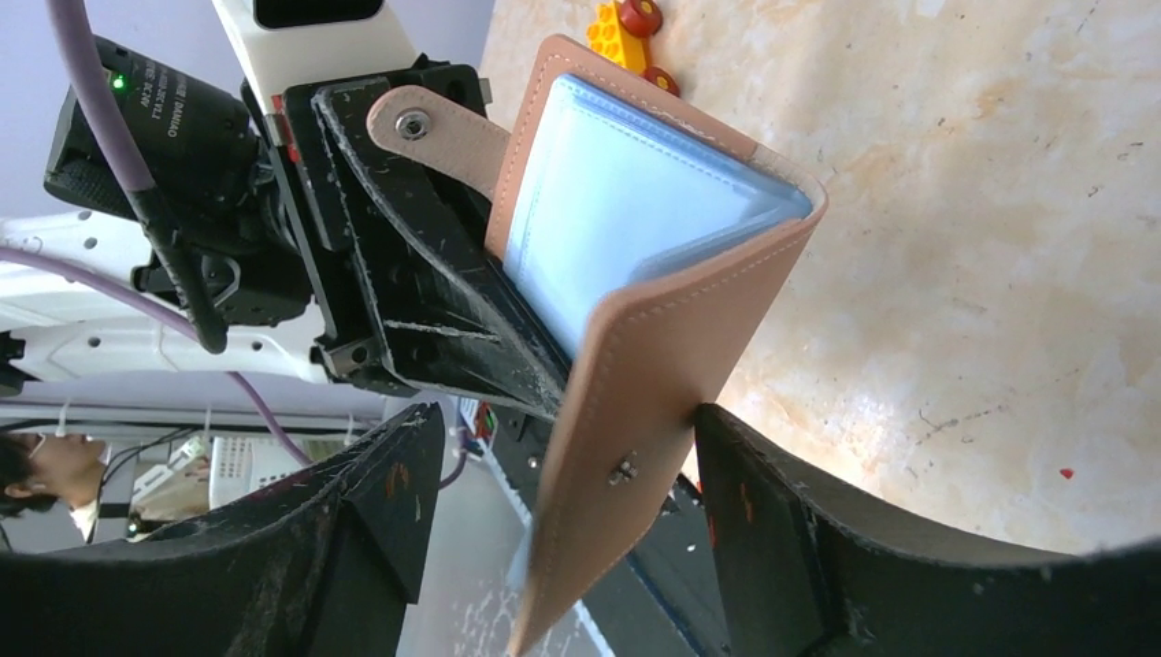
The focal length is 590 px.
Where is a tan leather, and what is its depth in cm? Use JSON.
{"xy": [462, 147], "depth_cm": 17.0}
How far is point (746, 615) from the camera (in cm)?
10.6
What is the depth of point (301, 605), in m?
0.07
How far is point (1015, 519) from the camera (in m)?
0.19
